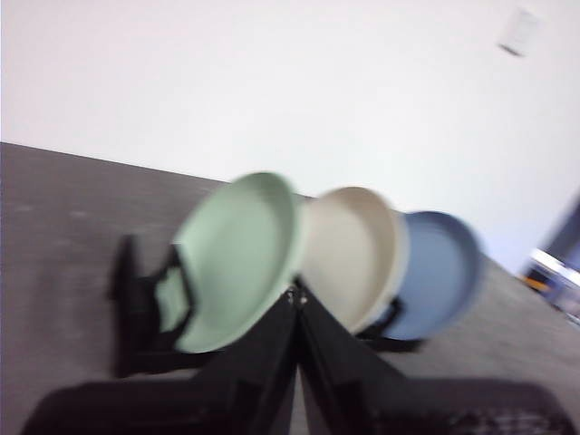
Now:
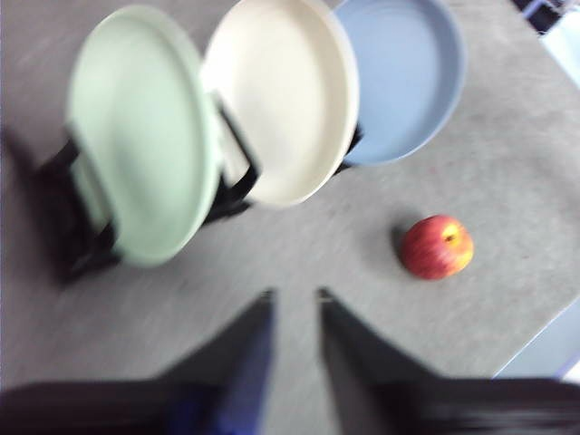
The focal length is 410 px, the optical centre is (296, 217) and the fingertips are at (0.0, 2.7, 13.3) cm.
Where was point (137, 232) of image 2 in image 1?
[201, 335]
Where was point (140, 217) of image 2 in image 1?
[208, 322]
